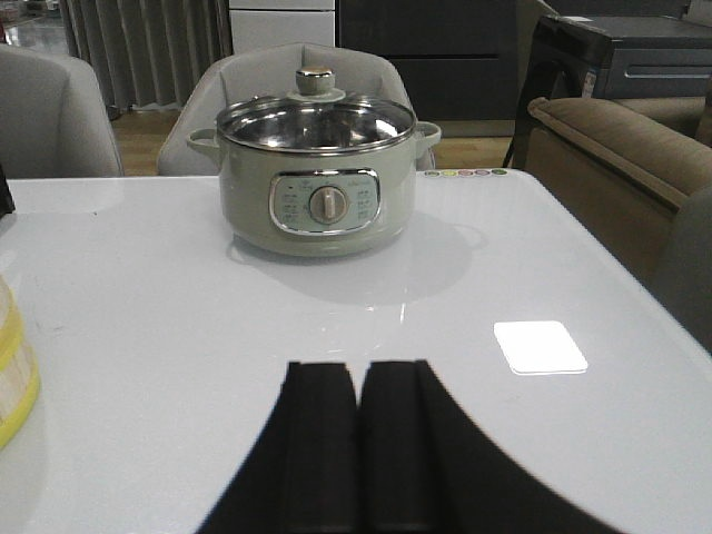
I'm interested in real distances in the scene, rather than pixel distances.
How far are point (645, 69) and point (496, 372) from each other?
1.598 metres

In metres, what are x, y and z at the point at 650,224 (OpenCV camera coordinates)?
(0.649, -0.065, 1.203)

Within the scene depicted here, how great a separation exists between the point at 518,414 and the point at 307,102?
0.404 m

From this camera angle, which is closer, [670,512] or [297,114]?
[670,512]

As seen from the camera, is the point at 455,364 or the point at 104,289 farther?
the point at 104,289

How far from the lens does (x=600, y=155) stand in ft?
4.551

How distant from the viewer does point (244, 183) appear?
60.4cm

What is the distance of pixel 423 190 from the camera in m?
0.841

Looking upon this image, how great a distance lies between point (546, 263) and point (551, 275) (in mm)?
29

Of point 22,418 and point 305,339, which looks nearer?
point 22,418

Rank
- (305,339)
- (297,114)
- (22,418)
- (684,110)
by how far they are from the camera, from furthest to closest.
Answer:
(684,110), (297,114), (305,339), (22,418)

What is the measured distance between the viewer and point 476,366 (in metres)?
0.489

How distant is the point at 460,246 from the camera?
691mm

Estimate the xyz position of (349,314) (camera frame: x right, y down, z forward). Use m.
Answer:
(-0.003, 0.061, 0.556)

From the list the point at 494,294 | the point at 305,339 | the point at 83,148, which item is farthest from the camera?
the point at 83,148

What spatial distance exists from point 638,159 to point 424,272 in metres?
0.874

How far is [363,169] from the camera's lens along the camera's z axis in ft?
1.919

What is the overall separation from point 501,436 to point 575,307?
0.213 metres

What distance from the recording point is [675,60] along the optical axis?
1701 millimetres

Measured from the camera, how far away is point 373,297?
584 millimetres

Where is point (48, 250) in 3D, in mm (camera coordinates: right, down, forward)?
(-367, -4, 667)

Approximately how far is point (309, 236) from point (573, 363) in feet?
0.955

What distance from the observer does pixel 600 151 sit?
1388 millimetres
